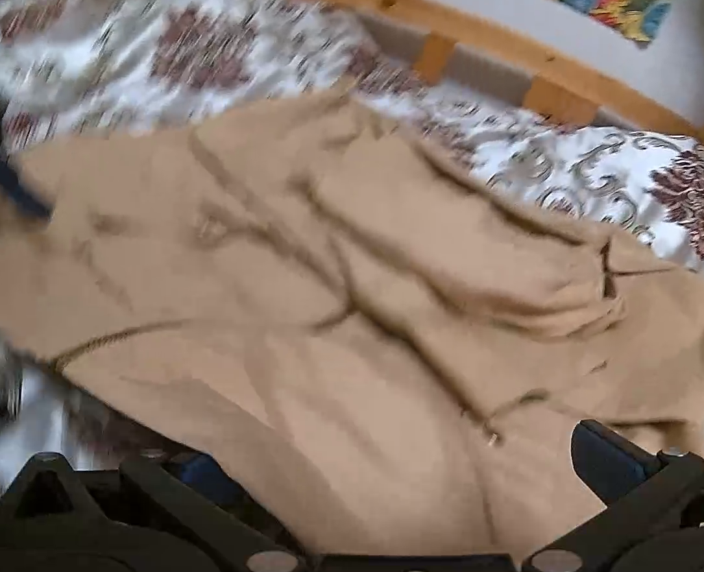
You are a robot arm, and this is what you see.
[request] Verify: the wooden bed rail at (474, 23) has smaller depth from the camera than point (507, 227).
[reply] no
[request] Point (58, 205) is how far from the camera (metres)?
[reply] about 0.286 m
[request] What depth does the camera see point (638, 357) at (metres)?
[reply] about 0.327 m
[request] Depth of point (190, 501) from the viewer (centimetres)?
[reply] about 7.3 cm
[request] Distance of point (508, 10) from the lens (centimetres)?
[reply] about 75.2 cm
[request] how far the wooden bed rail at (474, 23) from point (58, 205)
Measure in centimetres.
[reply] about 73.1 cm
